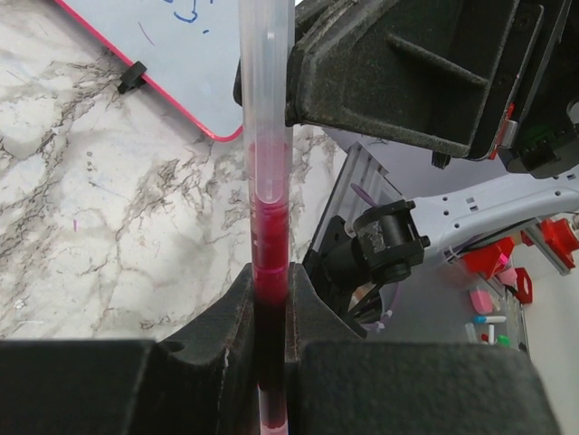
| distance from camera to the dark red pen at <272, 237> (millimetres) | 98 |
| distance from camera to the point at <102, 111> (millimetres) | 437 |
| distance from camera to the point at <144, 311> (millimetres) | 366 |
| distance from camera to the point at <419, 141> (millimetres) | 112 |
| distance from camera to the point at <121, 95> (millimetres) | 465 |
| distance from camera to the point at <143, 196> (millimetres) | 422 |
